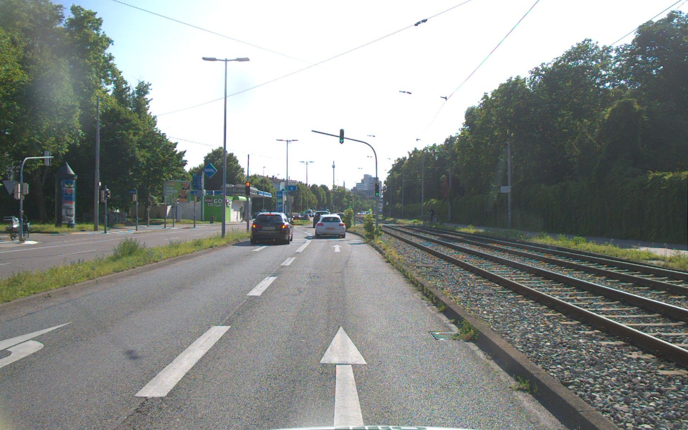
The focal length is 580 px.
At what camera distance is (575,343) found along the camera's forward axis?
22.8ft

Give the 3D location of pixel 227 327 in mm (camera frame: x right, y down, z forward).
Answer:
(-1718, 1552, 8130)

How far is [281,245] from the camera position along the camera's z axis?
28.1 metres

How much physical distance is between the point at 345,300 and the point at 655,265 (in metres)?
10.7

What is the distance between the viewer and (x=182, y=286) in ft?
40.3

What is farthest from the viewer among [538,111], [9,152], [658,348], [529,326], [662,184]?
[9,152]

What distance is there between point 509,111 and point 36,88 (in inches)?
1508

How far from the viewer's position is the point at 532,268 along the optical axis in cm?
1683

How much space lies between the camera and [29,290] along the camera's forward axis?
10097mm

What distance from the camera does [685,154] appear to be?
35630 mm

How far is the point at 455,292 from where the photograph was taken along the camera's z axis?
37.9ft

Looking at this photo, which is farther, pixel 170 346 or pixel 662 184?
pixel 662 184

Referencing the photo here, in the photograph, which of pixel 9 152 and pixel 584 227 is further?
pixel 9 152

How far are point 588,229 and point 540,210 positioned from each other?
7970 millimetres

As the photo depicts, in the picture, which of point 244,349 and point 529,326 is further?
point 529,326

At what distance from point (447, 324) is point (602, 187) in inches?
1017

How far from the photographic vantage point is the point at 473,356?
6585 mm

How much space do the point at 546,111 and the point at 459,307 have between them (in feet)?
123

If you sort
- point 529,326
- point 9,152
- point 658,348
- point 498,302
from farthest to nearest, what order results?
point 9,152 → point 498,302 → point 529,326 → point 658,348

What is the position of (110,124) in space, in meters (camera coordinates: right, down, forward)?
(-29.58, -10.26, 71.70)

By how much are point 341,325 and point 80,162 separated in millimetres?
69545

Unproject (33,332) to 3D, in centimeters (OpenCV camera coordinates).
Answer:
(-426, 155, 779)

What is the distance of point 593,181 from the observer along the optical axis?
31591 mm
